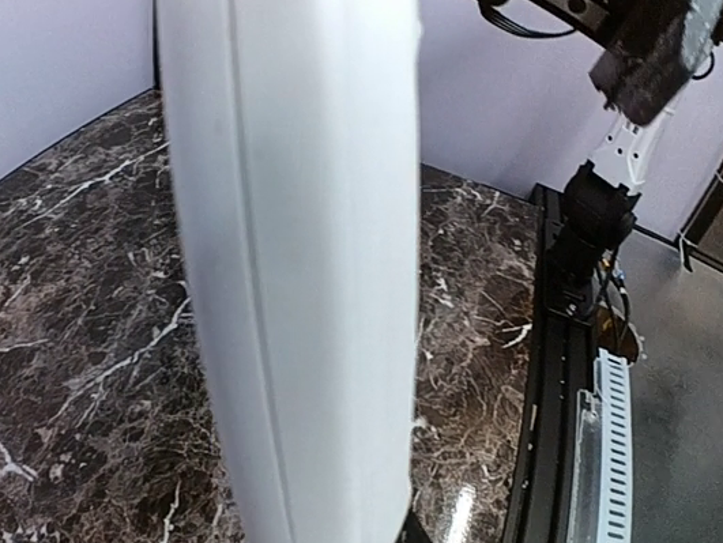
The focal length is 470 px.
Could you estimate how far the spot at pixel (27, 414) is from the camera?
300 mm

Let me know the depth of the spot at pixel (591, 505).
336 mm

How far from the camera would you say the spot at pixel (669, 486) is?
360 mm

